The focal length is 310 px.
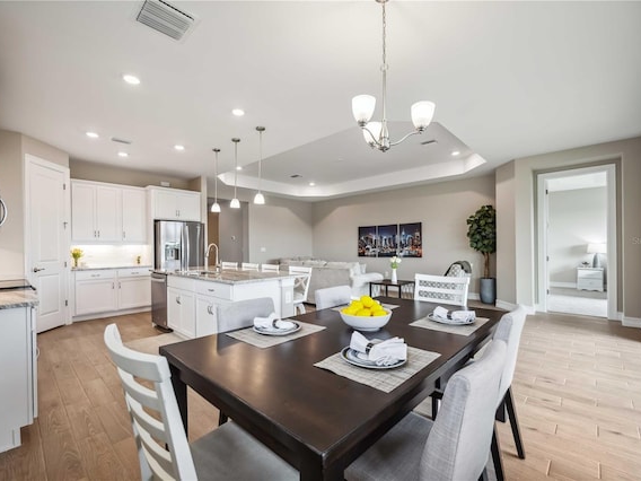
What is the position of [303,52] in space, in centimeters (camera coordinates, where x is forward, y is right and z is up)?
(235, -13, 141)

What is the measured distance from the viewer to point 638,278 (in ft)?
14.6

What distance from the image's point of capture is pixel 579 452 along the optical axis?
190cm

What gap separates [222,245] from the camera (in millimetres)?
9283

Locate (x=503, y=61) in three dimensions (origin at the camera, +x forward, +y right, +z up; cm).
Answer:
(255, 146, 143)

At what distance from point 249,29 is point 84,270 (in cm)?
469

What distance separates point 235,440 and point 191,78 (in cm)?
276

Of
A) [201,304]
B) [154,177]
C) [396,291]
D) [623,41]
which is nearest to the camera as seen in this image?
[623,41]

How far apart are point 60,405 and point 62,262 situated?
306cm

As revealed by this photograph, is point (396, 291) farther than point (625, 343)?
Yes

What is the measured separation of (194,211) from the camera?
20.5 ft

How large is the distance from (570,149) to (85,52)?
6248mm

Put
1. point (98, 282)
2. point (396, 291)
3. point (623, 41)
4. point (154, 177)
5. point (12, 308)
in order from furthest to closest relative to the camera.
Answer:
point (396, 291)
point (154, 177)
point (98, 282)
point (623, 41)
point (12, 308)

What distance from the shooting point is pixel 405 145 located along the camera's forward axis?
5.41 metres

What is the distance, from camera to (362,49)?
7.65ft

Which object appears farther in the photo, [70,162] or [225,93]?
[70,162]

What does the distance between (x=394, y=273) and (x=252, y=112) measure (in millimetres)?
3645

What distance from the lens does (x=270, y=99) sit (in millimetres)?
3106

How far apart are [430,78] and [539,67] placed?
87cm

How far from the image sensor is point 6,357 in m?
1.83

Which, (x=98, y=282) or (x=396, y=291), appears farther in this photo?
(x=396, y=291)

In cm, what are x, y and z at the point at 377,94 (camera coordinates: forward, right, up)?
(304, 55, 141)

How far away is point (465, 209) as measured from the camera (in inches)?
280
